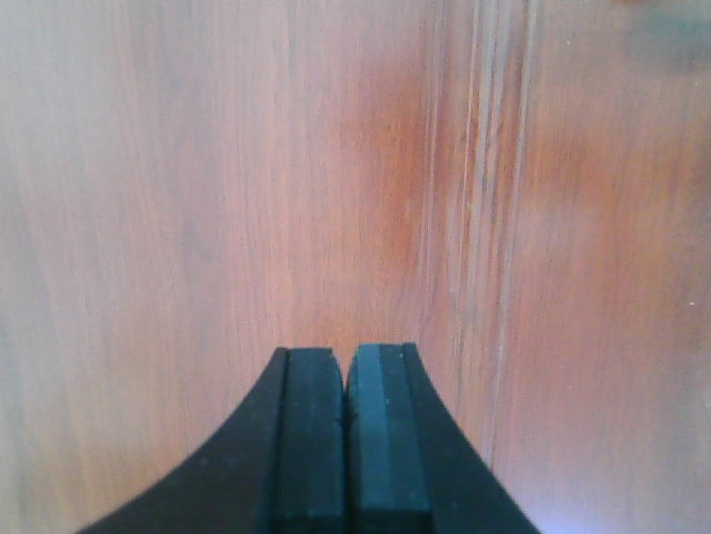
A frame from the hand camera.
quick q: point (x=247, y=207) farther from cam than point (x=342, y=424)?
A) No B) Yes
B) Yes
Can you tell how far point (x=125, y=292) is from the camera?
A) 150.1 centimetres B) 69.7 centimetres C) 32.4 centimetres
C) 32.4 centimetres
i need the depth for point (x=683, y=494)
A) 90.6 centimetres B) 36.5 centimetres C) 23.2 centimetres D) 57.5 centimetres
B) 36.5 centimetres
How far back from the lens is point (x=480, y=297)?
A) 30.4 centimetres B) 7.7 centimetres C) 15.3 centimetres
A) 30.4 centimetres
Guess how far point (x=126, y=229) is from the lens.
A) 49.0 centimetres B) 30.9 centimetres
B) 30.9 centimetres
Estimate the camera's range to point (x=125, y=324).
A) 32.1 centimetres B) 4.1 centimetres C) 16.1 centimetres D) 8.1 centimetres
A) 32.1 centimetres
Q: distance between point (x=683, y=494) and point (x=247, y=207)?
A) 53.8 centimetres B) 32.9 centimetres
B) 32.9 centimetres
